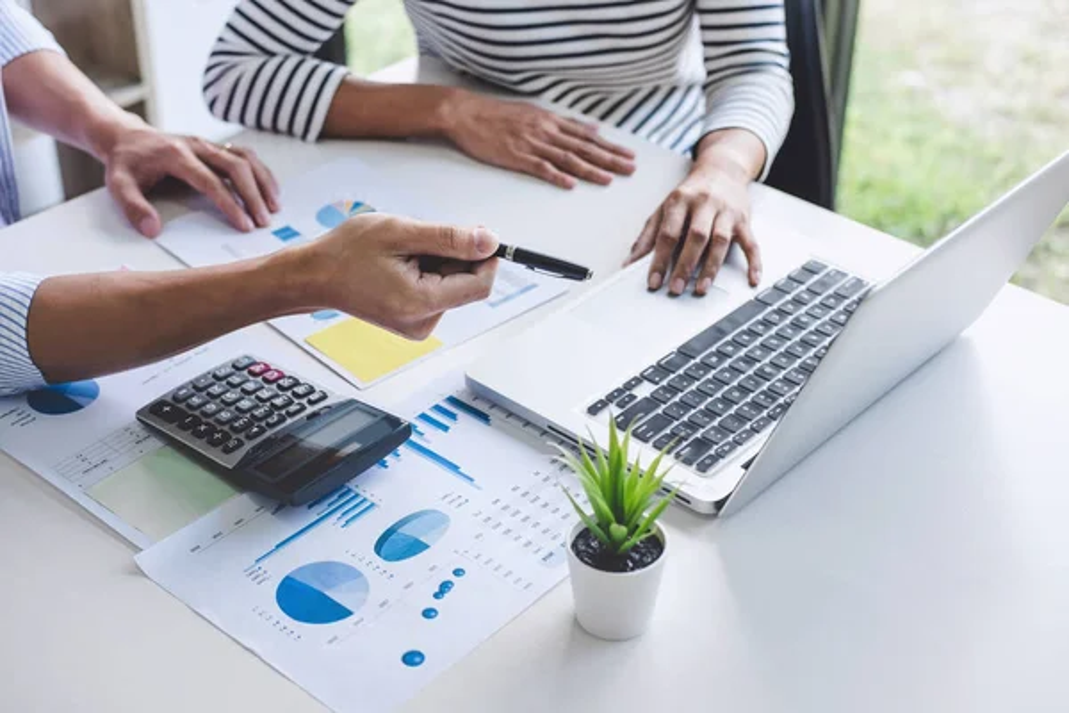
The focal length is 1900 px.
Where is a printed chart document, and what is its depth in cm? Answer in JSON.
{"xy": [335, 327], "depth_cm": 130.2}
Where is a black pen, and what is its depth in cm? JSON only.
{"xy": [542, 262], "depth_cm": 123.4}
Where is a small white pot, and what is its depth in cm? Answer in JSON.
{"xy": [615, 594], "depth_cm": 104.5}
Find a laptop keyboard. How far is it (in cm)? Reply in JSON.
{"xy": [736, 371], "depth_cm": 123.3}
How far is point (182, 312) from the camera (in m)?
1.23
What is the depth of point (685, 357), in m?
1.24
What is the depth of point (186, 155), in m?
1.44
